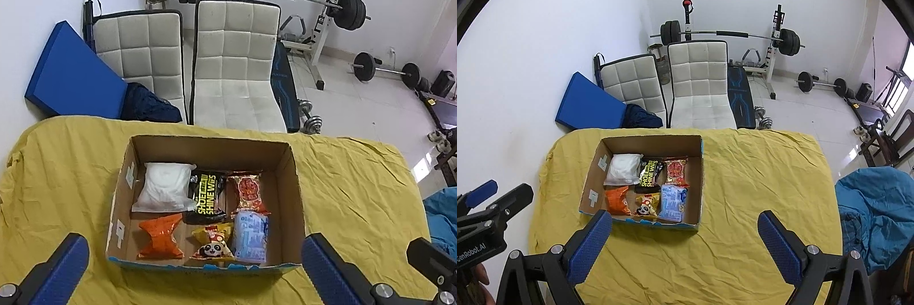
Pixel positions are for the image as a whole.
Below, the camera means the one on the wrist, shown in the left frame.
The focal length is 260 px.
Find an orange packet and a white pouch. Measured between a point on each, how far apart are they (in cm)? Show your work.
Orange packet: pixel (159, 235), depth ≈ 46.4 cm
White pouch: pixel (165, 187), depth ≈ 50.9 cm
Difference across the image ≈ 8.6 cm
Depth difference = 50.9 - 46.4 = 4.5 cm
Straight-line distance = √(difference across the image² + depth difference²) = √(8.6² + 4.5²) = 9.7 cm
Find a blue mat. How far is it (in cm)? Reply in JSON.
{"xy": [73, 78], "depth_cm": 76.6}
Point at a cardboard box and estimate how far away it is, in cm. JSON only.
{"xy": [294, 205], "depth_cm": 46.6}
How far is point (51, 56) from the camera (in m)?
0.656
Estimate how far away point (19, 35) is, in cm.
52.7
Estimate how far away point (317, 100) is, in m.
1.827
